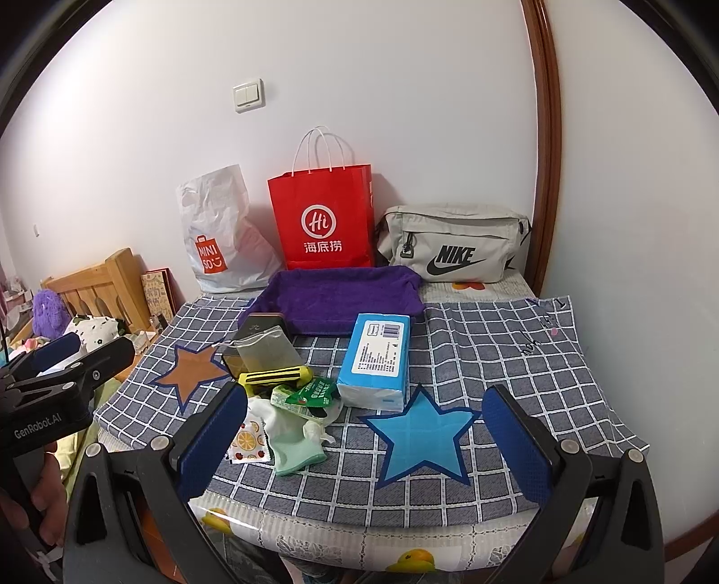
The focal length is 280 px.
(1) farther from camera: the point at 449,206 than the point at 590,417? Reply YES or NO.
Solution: YES
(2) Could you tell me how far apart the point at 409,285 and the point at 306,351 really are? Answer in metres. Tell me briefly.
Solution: roughly 0.264 m
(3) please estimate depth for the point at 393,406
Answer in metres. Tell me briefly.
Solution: Its depth is about 0.368 m.
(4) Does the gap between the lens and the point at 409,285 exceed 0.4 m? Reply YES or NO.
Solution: YES
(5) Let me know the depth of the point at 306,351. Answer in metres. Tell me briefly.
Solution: Estimated at 0.492 m.
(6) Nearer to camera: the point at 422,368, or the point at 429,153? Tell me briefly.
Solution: The point at 422,368 is closer.
